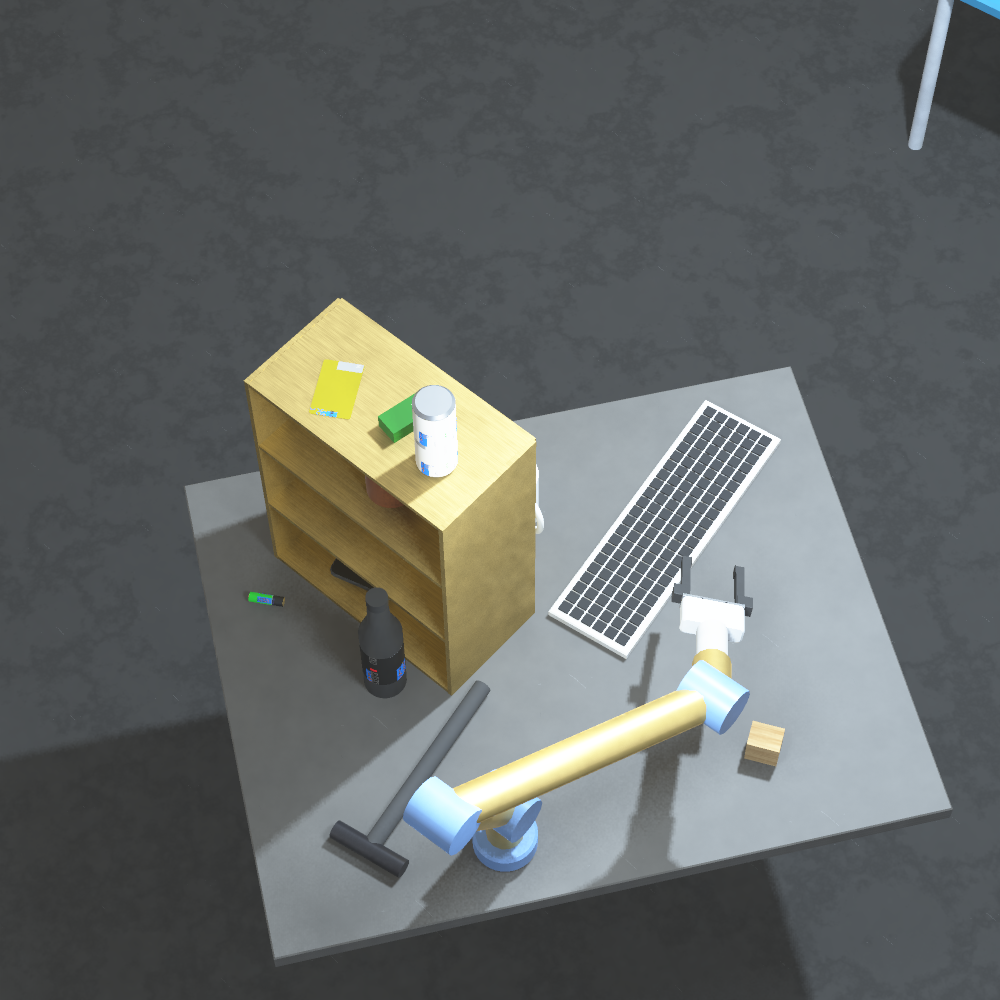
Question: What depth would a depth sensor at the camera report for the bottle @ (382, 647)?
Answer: 3.14 metres

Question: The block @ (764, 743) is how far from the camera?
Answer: 3.17 metres

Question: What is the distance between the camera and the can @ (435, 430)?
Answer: 2.84 metres

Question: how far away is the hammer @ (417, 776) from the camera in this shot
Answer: 3.17 metres

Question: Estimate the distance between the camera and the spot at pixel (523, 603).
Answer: 3.28 metres

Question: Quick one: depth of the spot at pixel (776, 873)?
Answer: 3.80 metres

